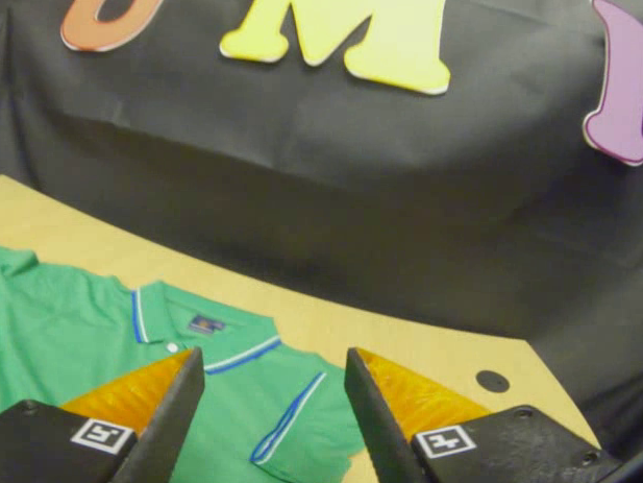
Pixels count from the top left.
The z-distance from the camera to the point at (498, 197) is 429 mm.
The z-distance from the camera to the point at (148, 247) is 477 mm.
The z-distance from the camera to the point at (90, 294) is 300 mm.
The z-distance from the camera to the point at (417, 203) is 448 mm.
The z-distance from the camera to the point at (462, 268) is 470 mm.
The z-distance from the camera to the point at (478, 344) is 450 mm.
